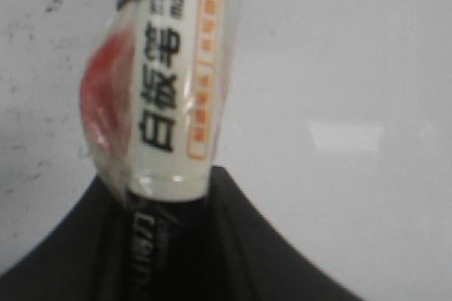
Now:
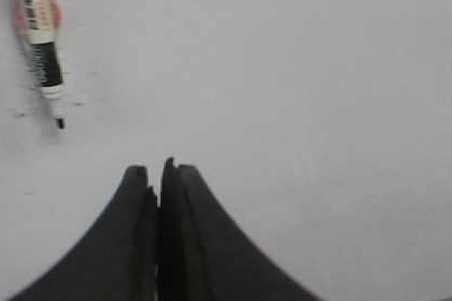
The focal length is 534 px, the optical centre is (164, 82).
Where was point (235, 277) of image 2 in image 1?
on the gripper
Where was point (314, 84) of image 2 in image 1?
out of view
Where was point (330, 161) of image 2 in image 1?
out of view
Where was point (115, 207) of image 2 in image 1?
on the gripper
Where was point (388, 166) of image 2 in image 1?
out of view
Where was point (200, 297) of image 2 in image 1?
on the gripper
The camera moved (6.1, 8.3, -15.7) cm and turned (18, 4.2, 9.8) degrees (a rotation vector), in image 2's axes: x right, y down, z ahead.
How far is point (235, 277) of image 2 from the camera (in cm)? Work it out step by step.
In image 1: it moves with the camera, so can't triangulate
Depth ≈ 7.6 cm
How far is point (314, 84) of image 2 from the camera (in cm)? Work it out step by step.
In image 1: out of view, so can't triangulate
Depth ≈ 39.0 cm
